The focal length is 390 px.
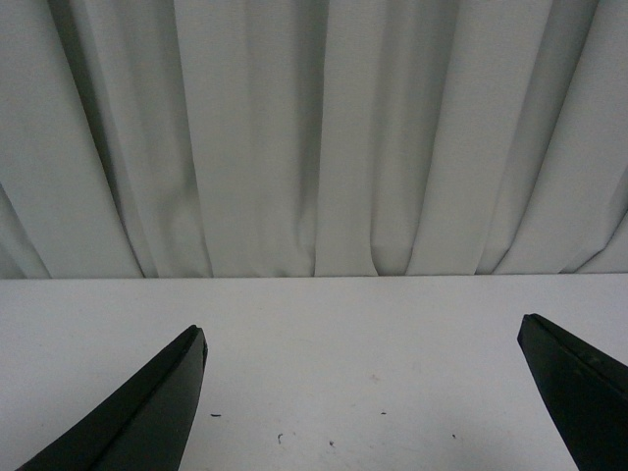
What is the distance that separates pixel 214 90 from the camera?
1.279 ft

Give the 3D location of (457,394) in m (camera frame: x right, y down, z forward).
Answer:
(0.145, 0.156, 0.391)

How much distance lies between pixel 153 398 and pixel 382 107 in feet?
1.292

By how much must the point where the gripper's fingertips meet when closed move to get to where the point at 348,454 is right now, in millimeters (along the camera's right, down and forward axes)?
(22, 164, 237)

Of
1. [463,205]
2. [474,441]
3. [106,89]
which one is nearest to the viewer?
[474,441]

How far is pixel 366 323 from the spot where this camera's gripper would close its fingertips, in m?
0.394

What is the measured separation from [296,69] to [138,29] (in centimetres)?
15.4

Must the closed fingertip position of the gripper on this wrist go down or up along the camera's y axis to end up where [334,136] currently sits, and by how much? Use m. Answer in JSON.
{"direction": "up", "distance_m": 0.133}

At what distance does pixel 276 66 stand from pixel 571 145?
0.331 meters

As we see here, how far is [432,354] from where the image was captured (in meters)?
0.438

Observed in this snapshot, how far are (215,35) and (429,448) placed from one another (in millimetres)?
422

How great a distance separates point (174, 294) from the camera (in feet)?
1.735

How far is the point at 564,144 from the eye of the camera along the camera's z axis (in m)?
0.427

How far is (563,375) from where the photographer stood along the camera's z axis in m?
0.084

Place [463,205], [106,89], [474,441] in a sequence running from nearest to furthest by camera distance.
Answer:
[474,441]
[106,89]
[463,205]

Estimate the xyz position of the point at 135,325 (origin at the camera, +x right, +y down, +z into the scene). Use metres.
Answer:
(-0.220, 0.105, 0.479)

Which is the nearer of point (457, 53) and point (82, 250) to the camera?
point (457, 53)

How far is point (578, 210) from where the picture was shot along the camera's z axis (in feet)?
1.570

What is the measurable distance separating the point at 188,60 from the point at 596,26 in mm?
387

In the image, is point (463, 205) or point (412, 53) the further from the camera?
point (463, 205)

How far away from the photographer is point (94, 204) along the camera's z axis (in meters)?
0.480

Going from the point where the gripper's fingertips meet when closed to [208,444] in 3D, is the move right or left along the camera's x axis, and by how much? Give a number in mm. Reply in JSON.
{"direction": "left", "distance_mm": 102}

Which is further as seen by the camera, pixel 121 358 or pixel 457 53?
pixel 121 358

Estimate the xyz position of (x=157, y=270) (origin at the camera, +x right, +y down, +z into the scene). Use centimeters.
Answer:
(-22.1, 4.3, 55.0)

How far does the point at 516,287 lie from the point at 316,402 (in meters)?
0.338

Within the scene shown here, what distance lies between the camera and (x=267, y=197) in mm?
474

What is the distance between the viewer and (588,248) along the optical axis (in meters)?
0.534
